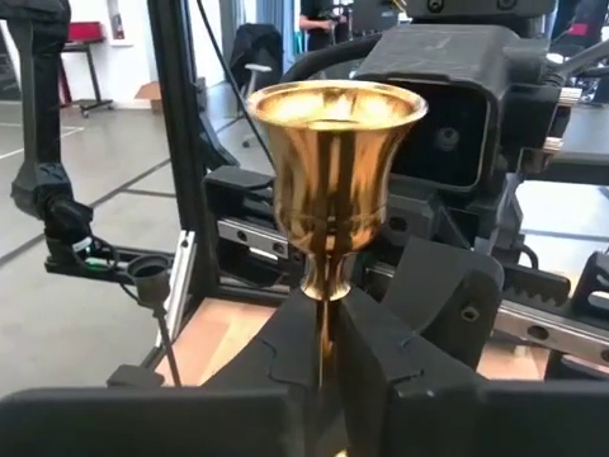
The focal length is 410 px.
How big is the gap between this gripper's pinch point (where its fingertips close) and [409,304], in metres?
0.036

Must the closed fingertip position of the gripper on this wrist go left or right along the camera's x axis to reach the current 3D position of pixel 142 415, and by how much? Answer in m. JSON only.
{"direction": "left", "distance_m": 0.019}

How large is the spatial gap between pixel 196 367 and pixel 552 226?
258.9 cm

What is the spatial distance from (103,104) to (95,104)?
0.102 m

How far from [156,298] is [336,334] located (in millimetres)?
229

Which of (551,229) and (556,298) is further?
(551,229)

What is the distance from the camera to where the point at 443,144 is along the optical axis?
144mm

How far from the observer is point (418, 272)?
135 millimetres

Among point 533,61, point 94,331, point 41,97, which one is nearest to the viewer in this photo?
point 533,61

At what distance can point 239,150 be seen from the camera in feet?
12.535

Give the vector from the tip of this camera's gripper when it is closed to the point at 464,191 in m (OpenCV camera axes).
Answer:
(0.052, -0.032, 0.040)

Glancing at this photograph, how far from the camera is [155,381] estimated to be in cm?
44.5

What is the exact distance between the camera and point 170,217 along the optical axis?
2643mm

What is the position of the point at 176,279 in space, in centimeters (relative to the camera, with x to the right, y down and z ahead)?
(-16.7, 6.7, 52.8)

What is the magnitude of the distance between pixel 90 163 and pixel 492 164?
3982 mm

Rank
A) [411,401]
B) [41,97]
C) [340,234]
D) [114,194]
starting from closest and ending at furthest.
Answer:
[411,401]
[340,234]
[41,97]
[114,194]

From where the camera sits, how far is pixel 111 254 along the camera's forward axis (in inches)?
25.82

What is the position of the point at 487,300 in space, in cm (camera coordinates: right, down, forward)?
(5.7, 2.2, 13.0)

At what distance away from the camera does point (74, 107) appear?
5090 millimetres

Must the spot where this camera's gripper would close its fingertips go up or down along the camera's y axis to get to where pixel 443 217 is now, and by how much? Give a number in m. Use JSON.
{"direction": "up", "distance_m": 0.023}

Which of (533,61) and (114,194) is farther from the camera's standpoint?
(114,194)

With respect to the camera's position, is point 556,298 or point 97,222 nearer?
point 556,298

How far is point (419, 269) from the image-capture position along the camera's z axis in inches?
5.31

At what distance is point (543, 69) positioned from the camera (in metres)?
0.132

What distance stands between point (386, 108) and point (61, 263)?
67.5cm

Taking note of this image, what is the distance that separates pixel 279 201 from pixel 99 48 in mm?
5867

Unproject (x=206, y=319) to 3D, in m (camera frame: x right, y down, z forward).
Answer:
(-0.133, 0.122, 0.547)
